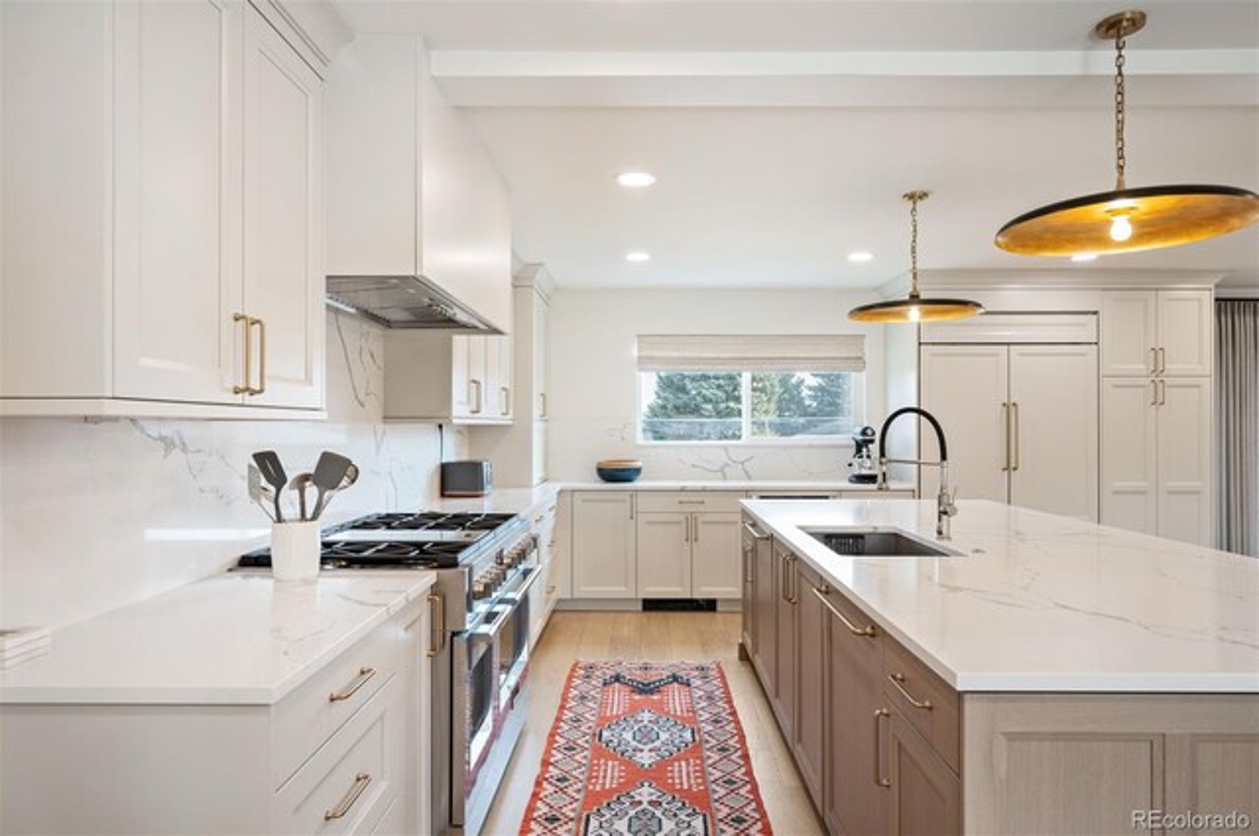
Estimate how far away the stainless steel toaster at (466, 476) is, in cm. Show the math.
Edge pixels: (439, 478), (491, 478)
True size ≈ 29.1 cm
Apparent size = 491 - 439 = 52 px
Focal length ≈ 690 px
Depth = focal length × true size / apparent size = 690 × 29.1 / 52 = 386.1 cm
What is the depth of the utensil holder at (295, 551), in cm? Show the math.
Edge pixels: (296, 520), (295, 582)
True size ≈ 15.9 cm
Apparent size = √((296 - 295)² + (582 - 520)²) = 62 px
Depth = focal length × true size / apparent size = 690 × 15.9 / 62 = 177.0 cm
